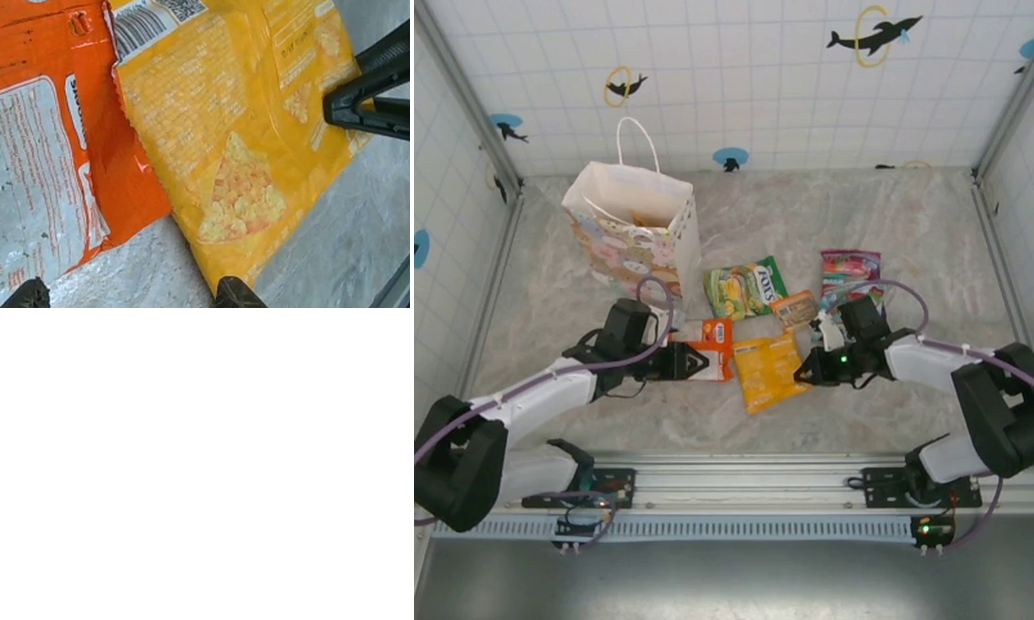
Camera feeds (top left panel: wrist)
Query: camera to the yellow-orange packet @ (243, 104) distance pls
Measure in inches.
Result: 7.8 inches
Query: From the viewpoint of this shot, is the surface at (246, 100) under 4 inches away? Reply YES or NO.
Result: NO
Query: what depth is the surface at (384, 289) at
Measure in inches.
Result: 13.8 inches
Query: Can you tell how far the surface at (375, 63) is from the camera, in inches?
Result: 10.1 inches
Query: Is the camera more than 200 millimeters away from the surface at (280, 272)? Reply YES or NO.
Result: YES
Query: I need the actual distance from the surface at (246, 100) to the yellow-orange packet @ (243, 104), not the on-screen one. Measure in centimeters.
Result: 0.2 centimeters
